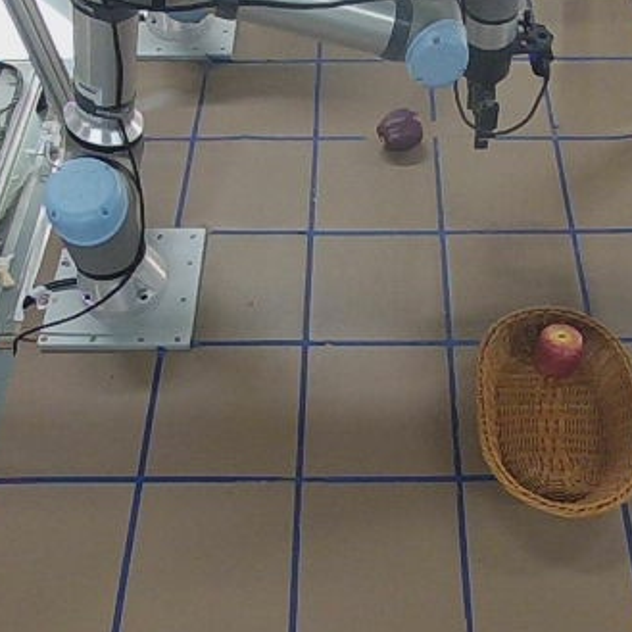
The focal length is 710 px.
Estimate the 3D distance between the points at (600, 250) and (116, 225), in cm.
81.7
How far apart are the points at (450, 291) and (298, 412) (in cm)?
34.4
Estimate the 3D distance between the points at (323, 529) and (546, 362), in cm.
42.3
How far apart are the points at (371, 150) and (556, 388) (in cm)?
61.9
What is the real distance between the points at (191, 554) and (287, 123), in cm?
88.7
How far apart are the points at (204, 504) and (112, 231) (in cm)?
42.6
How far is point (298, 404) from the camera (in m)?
1.124
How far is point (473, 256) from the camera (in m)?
1.268
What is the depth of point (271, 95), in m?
1.491
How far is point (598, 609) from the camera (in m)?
0.965
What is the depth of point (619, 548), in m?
1.005
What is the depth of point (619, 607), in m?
0.966
